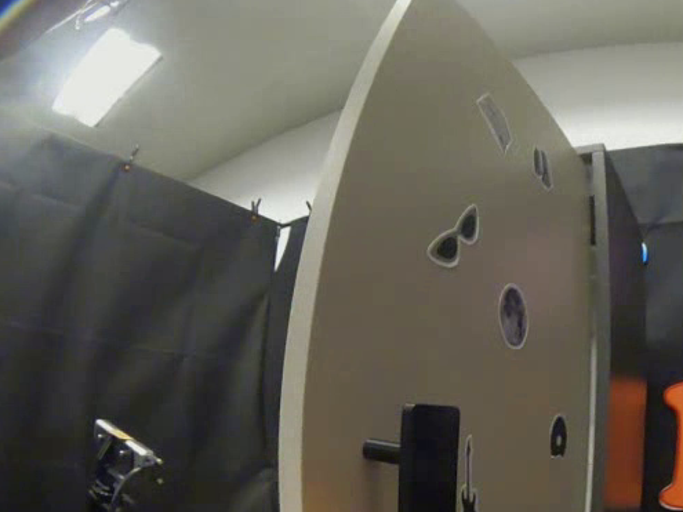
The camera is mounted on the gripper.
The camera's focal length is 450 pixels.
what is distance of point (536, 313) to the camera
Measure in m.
0.30 m
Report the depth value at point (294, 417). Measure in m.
0.14 m
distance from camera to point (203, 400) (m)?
1.37 m
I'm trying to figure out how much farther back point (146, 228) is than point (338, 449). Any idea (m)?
1.28 m
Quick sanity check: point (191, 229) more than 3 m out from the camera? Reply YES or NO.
NO
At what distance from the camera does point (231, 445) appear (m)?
1.35 m
